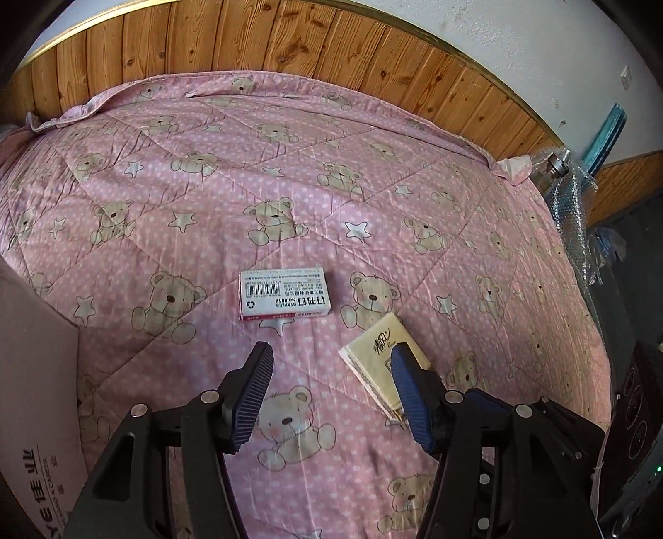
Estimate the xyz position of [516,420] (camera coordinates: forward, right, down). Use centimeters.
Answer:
(5.8, 6.1, 4.6)

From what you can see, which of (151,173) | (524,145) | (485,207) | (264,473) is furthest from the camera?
(524,145)

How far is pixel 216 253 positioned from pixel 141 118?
305 millimetres

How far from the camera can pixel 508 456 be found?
0.050 metres

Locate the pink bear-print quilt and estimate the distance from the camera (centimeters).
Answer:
(290,199), 25.7 centimeters

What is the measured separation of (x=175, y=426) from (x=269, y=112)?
42.4 centimetres

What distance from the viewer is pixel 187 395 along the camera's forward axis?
14.6 centimetres

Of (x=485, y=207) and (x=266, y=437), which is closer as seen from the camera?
(x=266, y=437)

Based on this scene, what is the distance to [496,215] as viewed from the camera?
407 millimetres

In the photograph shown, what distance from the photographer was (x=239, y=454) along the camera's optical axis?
13.7 cm

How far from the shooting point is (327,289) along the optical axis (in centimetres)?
22.1

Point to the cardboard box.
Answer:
[37,415]

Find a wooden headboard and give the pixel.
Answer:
[290, 42]

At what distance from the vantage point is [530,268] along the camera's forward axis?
1.197 ft

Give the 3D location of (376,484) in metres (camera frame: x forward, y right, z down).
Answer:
(0.149, 0.035, 0.158)

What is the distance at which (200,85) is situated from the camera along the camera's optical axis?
0.969ft

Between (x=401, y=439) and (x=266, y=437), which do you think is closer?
(x=266, y=437)

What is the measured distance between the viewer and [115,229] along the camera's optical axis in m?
0.181

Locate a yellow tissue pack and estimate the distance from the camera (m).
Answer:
(375,353), 0.179 m

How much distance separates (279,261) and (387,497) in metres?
0.223

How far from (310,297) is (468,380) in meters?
0.180
